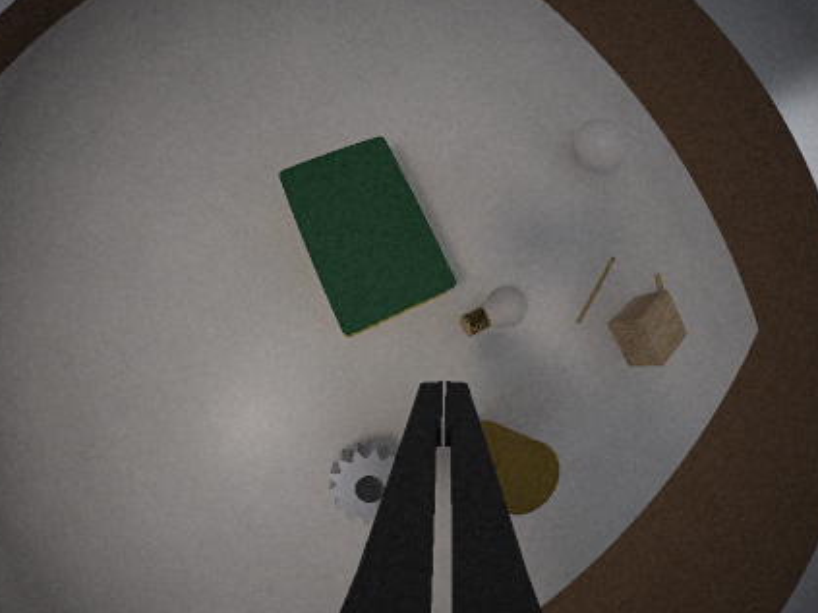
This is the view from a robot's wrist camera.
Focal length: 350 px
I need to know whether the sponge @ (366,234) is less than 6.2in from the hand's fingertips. Yes
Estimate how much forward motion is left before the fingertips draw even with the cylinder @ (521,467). 0.3in
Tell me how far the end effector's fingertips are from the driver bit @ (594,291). 5.9in
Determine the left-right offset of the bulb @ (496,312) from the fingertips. Right 1.0in
